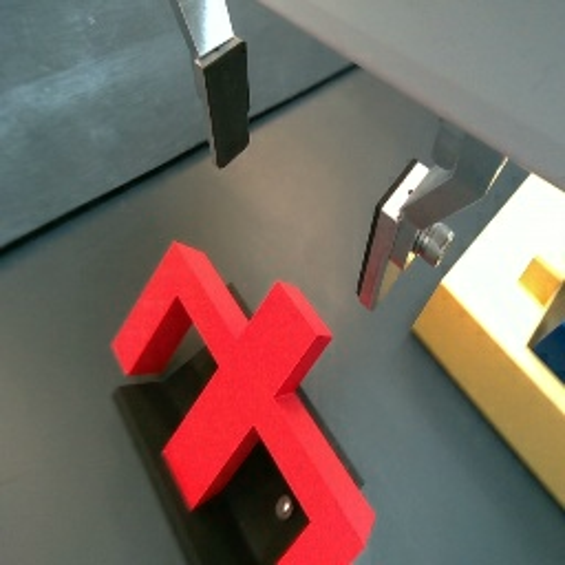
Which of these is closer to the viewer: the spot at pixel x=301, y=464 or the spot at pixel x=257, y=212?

Of the spot at pixel x=301, y=464 and the spot at pixel x=257, y=212, nearest the camera position is the spot at pixel x=301, y=464.

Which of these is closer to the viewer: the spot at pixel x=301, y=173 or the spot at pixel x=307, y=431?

Of the spot at pixel x=301, y=173 and the spot at pixel x=307, y=431, nearest the camera position is the spot at pixel x=307, y=431.

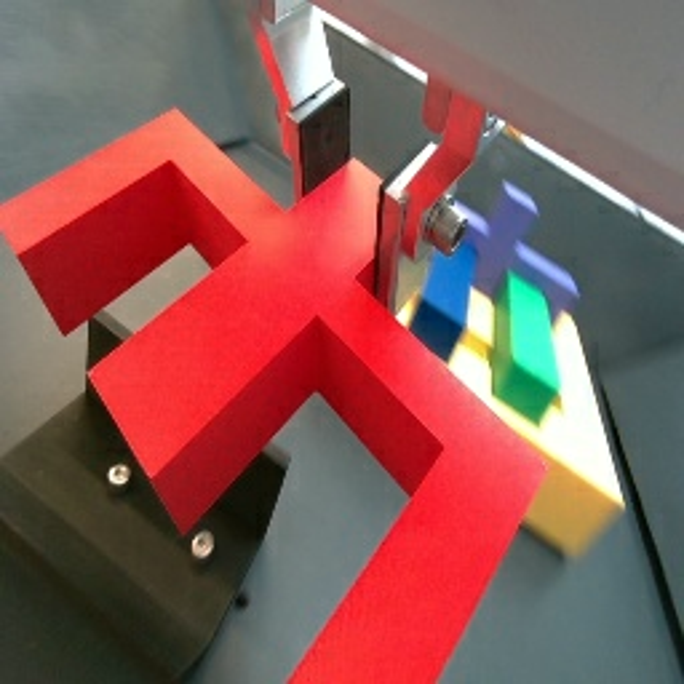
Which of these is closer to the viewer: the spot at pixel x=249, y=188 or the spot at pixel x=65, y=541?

Of the spot at pixel x=249, y=188 and the spot at pixel x=65, y=541, nearest the camera position is the spot at pixel x=249, y=188.

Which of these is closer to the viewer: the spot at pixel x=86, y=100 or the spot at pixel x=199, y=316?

Of the spot at pixel x=86, y=100 and the spot at pixel x=199, y=316, nearest the camera position is the spot at pixel x=199, y=316.

